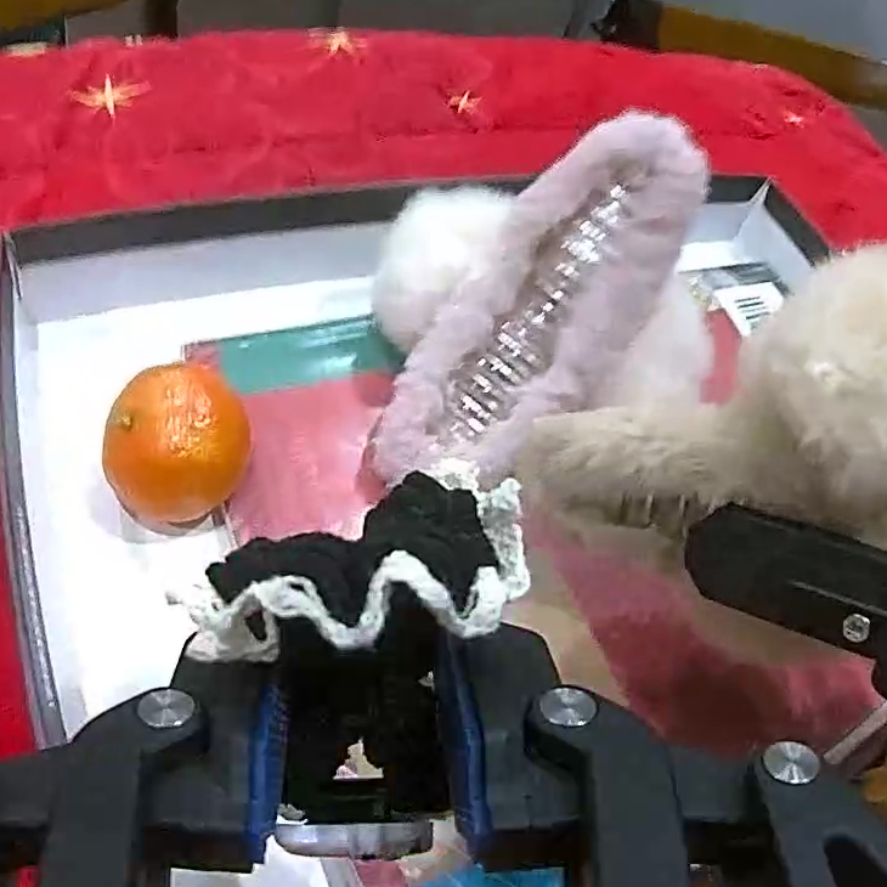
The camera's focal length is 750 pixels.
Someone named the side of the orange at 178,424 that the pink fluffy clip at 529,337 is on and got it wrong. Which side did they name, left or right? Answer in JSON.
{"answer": "left"}

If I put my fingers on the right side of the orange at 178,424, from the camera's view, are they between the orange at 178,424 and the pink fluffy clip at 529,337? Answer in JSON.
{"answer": "yes"}

